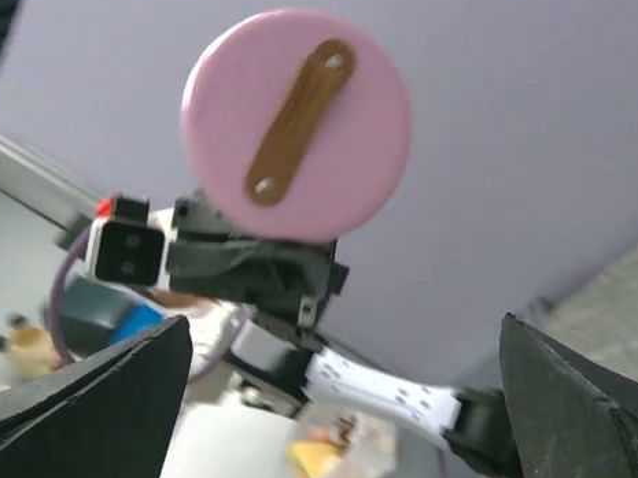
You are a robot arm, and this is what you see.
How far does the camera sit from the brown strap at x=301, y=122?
Its depth is about 24.5 cm.
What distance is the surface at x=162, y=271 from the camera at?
Maybe 37.0 cm.
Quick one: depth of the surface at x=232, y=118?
It's roughly 24.6 cm from the lens.
